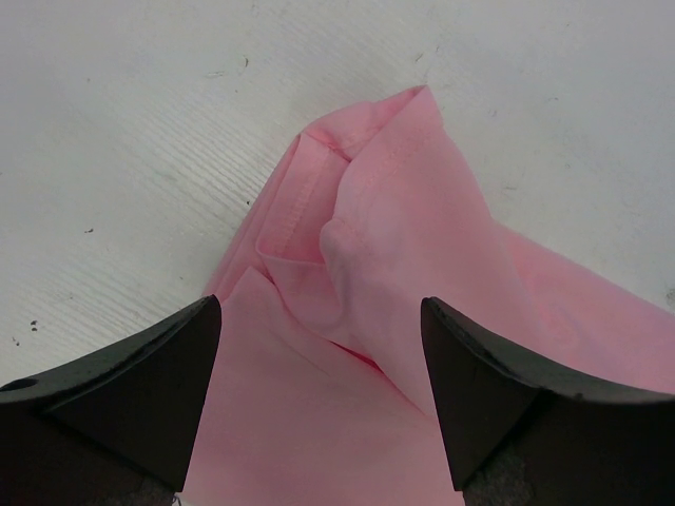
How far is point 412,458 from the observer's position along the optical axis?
0.220 metres

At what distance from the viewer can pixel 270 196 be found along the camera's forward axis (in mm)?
207

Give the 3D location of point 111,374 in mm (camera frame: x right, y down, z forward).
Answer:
(-44, 23, 80)

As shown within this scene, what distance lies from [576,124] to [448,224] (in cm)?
9.9

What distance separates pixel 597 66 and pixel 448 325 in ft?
0.706

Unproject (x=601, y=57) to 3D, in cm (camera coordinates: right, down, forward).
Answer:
(15.4, -11.6, 23.7)

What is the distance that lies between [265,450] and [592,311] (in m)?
0.201

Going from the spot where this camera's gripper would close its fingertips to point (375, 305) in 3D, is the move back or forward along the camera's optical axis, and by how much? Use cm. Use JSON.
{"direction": "forward", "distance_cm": 5.8}

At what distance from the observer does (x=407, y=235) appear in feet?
0.707

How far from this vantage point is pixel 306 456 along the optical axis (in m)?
0.211

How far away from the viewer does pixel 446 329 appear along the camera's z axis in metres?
0.115

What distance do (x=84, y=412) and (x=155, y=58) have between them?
180mm

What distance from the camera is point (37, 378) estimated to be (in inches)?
3.10

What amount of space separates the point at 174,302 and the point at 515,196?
7.49 inches

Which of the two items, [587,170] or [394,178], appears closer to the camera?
[394,178]

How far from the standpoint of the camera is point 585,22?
23.4cm

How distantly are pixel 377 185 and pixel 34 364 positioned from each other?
0.186m

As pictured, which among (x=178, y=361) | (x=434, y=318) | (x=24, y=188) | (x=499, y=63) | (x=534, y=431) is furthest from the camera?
(x=499, y=63)

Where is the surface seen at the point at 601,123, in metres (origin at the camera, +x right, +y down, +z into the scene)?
(0.155, -0.078, 0.239)

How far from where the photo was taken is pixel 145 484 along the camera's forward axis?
3.56 inches

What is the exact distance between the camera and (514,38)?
0.227m

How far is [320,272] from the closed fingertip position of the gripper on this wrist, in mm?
59

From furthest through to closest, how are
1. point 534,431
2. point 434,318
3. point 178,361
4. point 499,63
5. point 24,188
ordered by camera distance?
point 499,63 → point 24,188 → point 434,318 → point 178,361 → point 534,431

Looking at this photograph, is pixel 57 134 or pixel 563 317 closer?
pixel 57 134

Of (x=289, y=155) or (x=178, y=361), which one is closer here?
(x=178, y=361)

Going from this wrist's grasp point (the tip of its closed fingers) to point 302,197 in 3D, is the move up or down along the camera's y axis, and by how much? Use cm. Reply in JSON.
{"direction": "up", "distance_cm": 4.7}

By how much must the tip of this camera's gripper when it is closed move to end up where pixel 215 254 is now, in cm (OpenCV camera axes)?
(-5.4, -1.9, 5.5)
